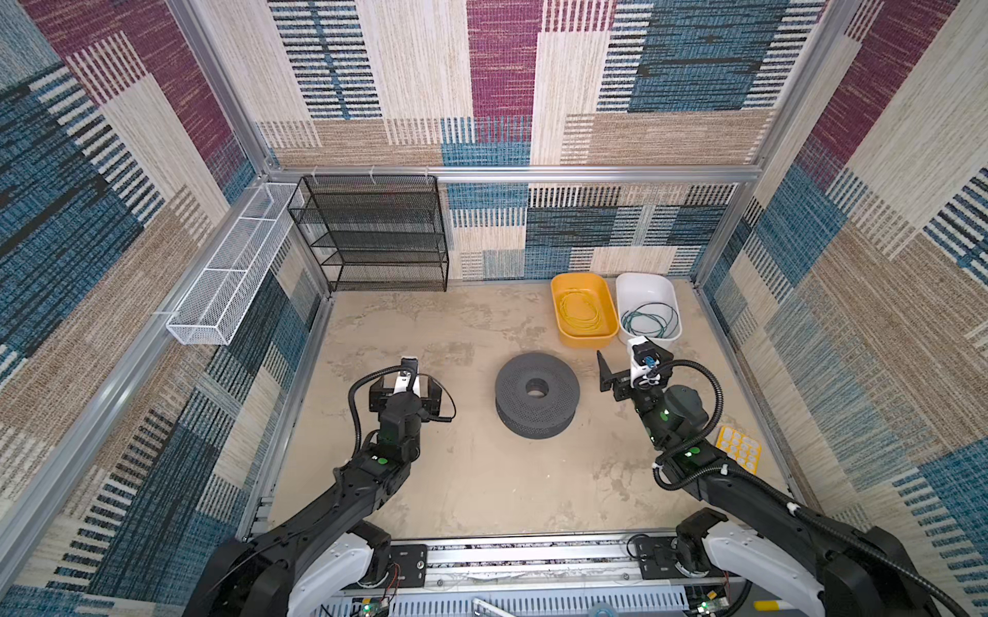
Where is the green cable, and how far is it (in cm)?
(650, 320), 113.6 cm
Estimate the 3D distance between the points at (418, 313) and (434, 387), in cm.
42.4
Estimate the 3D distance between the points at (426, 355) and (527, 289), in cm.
37.2
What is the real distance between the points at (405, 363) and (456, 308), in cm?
46.3
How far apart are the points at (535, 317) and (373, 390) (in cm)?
55.4
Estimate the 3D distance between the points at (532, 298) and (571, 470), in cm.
52.6
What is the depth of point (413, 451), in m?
0.67
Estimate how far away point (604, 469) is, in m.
0.86
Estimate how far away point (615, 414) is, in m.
0.95
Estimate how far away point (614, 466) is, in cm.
87.0
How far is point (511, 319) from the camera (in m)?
1.15
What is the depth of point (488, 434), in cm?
90.9
